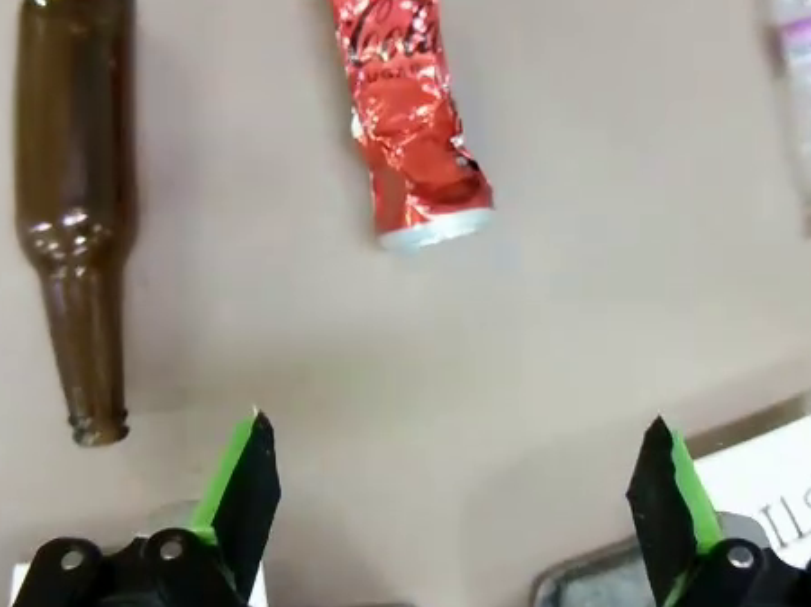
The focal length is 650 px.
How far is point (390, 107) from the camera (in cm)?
26.0
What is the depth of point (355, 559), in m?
0.30
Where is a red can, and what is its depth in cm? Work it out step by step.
Pixel: (431, 190)
Opposite edges: (353, 104), (450, 81)
Span in the image = sqrt((450 - 353)^2 + (104 - 81)^2) = 100 px
Real span ≈ 4.2 cm
Depth = focal length * real span / span in the image = 650 * 4.2 / 100 = 27.3 cm
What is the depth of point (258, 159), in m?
0.29
